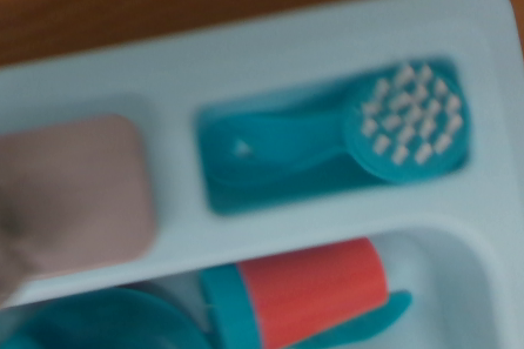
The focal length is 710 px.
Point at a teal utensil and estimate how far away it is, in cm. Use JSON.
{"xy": [402, 123], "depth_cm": 23.7}
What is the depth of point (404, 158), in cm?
23.9
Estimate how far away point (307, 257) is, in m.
0.281
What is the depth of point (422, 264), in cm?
30.2
